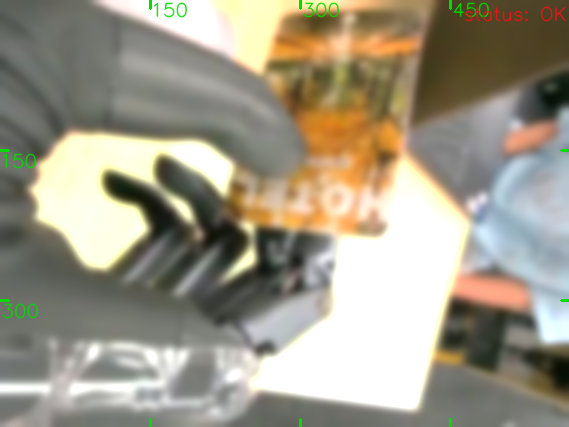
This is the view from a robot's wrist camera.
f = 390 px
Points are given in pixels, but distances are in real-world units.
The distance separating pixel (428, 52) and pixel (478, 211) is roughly 0.248 meters.
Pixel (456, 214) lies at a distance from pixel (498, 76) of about 0.264 meters.
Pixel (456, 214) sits 0.522 meters from the camera.
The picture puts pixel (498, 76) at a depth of 0.293 meters.
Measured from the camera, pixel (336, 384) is 0.396 meters away.
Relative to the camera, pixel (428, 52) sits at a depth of 0.413 meters.
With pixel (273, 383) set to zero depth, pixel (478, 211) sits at 0.202 meters.
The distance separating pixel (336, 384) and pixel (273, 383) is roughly 0.089 meters.
